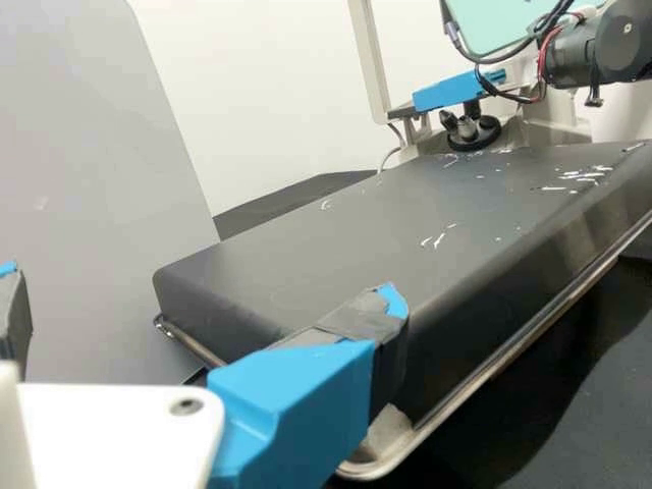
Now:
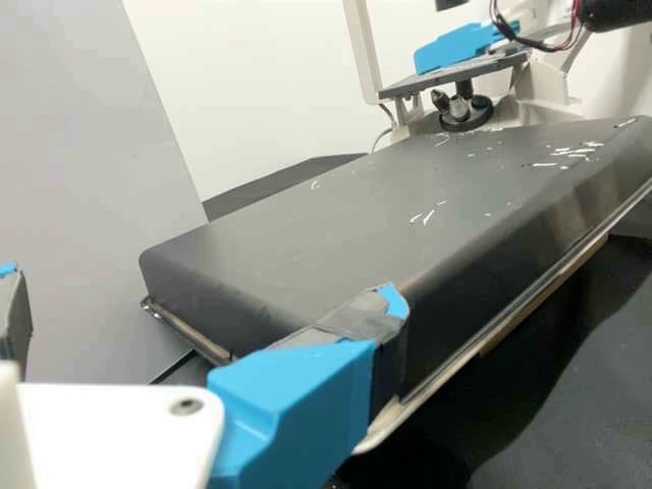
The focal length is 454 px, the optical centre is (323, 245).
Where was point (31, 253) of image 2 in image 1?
[48, 271]
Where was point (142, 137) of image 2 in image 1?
[157, 158]
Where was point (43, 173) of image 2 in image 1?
[61, 194]
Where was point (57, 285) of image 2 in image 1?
[73, 303]
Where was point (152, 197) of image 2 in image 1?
[166, 216]
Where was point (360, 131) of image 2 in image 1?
[368, 149]
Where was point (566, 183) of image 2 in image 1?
[575, 208]
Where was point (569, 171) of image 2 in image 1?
[578, 196]
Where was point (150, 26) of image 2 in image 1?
[163, 48]
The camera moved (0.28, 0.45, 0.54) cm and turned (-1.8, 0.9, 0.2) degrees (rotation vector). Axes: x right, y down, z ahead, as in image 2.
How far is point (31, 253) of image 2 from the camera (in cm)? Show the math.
In image 1: (48, 271)
Lens distortion: small
Corrected for the turn = (48, 271) rotated by (1.8, -0.9, -0.2) degrees = (39, 258)
Parallax in x = 39 - 31 = 8 px, too small to triangulate
Depth ≈ 38.1 cm
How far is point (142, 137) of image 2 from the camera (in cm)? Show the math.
In image 1: (157, 158)
Lens distortion: small
Corrected for the turn = (157, 158) rotated by (1.8, -0.9, -0.2) degrees = (147, 143)
Parallax in y = 143 - 137 = 6 px, too small to triangulate
Depth ≈ 44.5 cm
